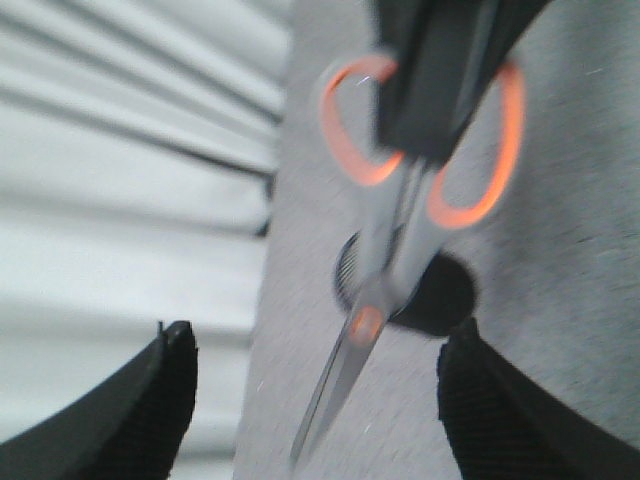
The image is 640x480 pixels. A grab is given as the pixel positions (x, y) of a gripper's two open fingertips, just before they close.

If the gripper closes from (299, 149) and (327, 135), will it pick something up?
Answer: No

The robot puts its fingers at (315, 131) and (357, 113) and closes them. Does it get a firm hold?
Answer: Yes

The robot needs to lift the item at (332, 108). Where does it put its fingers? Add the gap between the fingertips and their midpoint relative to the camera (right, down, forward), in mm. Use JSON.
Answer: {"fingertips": [[321, 143], [350, 93]], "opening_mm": 75, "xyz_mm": [19, -133, 644]}

